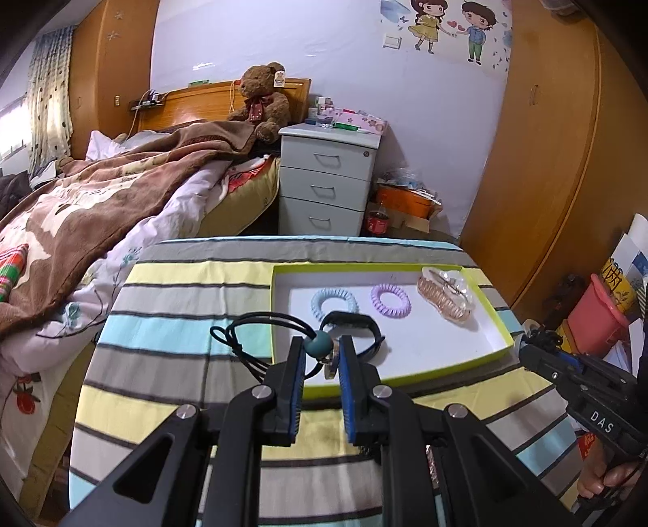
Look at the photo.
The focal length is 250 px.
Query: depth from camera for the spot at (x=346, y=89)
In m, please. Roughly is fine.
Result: Around 1.06 meters
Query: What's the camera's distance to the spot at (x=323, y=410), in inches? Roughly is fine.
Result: Around 8 inches
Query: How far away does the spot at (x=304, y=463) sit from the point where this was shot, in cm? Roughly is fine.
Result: Around 16 centimeters
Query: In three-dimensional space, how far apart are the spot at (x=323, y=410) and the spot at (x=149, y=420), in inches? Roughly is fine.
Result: Around 6 inches
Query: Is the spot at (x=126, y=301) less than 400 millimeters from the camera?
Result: Yes
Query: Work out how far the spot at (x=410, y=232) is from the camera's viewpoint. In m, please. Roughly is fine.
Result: Around 1.22 meters
